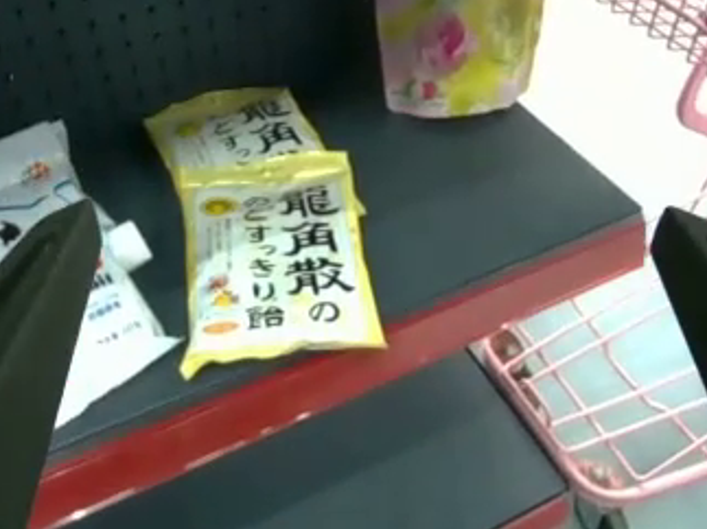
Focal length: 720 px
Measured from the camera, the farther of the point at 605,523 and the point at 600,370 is the point at 600,370.
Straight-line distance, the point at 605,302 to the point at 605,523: 16.8 inches.
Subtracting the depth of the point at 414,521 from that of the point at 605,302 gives 15.5 inches.
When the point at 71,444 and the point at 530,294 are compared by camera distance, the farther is the point at 530,294.
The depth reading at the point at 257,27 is 24.3 inches.
